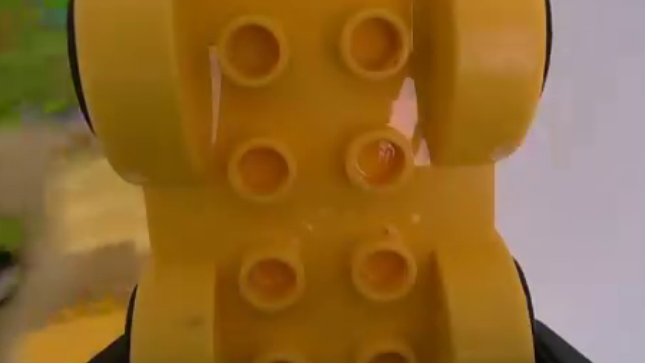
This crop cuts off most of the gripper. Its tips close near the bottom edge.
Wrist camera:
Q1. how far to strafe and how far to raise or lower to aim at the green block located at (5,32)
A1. left: 13.1 centimeters, up: 1.8 centimeters

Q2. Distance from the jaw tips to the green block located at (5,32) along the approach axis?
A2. about 15.0 centimeters

